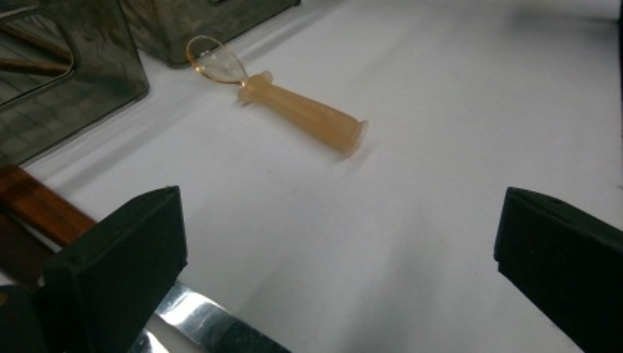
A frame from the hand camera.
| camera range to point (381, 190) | 0.16 m |
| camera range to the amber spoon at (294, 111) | 0.18 m |
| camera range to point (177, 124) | 0.18 m |
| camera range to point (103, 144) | 0.17 m |
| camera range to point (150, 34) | 0.20 m |
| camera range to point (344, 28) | 0.27 m |
